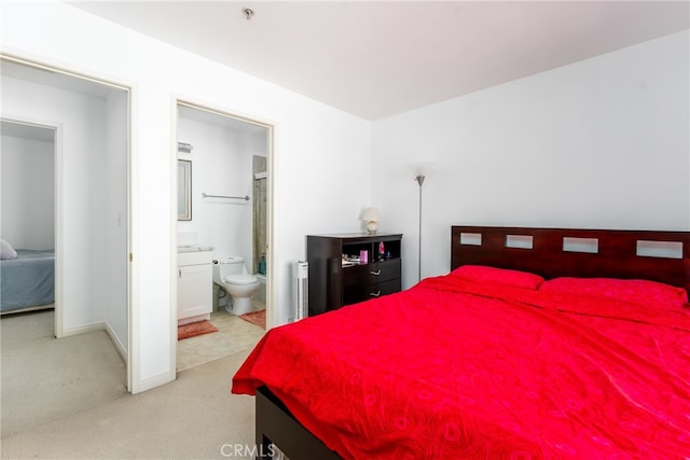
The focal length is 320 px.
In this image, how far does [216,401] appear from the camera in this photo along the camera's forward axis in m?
2.07

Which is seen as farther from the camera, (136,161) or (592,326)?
(136,161)

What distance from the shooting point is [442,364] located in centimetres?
122

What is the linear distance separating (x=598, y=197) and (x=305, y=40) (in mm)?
2446

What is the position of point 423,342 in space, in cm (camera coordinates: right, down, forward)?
(35, 51, 144)

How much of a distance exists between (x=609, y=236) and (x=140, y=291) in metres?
3.31

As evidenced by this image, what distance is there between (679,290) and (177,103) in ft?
11.6

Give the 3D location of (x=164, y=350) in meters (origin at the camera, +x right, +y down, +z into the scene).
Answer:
(-1.30, 0.87, 2.29)

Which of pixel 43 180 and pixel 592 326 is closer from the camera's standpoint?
pixel 592 326

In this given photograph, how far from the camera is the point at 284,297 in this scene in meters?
3.12

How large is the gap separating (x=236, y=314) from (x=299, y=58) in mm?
2923

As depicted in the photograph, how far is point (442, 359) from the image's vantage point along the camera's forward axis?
4.16ft

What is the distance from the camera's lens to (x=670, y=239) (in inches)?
80.3

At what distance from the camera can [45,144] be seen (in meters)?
4.54

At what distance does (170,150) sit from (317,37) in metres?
1.30

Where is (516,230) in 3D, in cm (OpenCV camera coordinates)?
(146, 0, 270)

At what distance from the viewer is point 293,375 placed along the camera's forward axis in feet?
4.48

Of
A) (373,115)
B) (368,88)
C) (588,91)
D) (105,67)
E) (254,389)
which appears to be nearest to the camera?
(254,389)

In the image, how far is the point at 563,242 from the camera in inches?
97.7

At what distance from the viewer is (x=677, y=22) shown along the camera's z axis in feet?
6.48

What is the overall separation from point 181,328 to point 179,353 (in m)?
0.69

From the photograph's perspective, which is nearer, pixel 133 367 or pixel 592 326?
pixel 592 326

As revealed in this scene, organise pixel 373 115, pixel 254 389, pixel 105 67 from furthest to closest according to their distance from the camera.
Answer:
pixel 373 115, pixel 105 67, pixel 254 389
